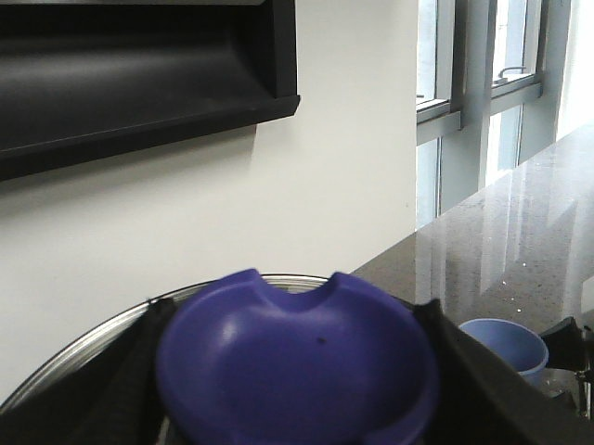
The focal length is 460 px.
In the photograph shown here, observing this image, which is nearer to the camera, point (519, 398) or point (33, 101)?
point (519, 398)

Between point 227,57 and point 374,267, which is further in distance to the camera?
point 374,267

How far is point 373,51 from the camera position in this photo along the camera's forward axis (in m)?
0.70

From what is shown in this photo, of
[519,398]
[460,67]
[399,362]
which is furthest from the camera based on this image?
[460,67]

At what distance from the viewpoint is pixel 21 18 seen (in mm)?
346

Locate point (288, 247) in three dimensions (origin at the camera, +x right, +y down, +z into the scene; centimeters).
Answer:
(-1.3, 6.2, 65.3)

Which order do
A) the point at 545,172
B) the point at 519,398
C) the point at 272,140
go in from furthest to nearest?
the point at 545,172, the point at 272,140, the point at 519,398

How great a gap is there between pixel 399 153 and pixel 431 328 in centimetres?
74.2

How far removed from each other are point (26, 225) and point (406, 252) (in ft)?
2.02

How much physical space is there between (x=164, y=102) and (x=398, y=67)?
46.5 cm

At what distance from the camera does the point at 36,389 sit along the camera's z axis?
0.503 feet

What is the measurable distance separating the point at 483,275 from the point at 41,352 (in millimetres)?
626

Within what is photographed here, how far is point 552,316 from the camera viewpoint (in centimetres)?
63.4

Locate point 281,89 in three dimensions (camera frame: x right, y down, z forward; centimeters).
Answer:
(-1.7, -12.3, 49.0)

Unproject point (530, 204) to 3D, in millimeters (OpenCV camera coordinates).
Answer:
(503, 1, 996)

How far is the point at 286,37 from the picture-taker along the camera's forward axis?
47.8 cm

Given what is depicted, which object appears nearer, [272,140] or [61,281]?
[61,281]

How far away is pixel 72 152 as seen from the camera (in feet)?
1.15

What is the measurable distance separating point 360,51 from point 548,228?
1.684 ft

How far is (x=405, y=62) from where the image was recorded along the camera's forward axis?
76.7 cm

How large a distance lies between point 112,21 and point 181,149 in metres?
0.14

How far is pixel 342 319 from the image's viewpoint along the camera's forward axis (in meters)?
0.11

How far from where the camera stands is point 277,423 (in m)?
0.09
